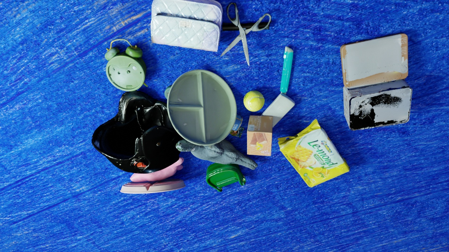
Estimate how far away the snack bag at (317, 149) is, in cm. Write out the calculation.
Opposite edges: (278, 138), (348, 170)
Physical size ≈ 26.7 cm
Size in pixels = √((348 - 278)² + (170 - 138)²) = 77 px
Focal length ≈ 320 px
Depth = focal length × physical size / size in pixels = 320 × 26.7 / 77 = 111.0 cm
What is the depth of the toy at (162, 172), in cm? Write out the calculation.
Opposite edges: (130, 179), (183, 161)
Physical size ≈ 20.2 cm
Size in pixels = √((183 - 130)² + (179 - 161)²) = 56 px
Depth = focal length × physical size / size in pixels = 320 × 20.2 / 56 = 115.4 cm
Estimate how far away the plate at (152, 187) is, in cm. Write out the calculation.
Opposite edges: (120, 189), (185, 184)
Physical size ≈ 23.1 cm
Size in pixels = √((185 - 120)² + (189 - 184)²) = 65 px
Depth = focal length × physical size / size in pixels = 320 × 23.1 / 65 = 113.7 cm
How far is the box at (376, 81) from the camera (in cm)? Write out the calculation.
Opposite edges: (378, 37), (378, 126)
Physical size ≈ 26.0 cm
Size in pixels = 126 - 37 = 89 px
Depth = focal length × physical size / size in pixels = 320 × 26.0 / 89 = 93.5 cm
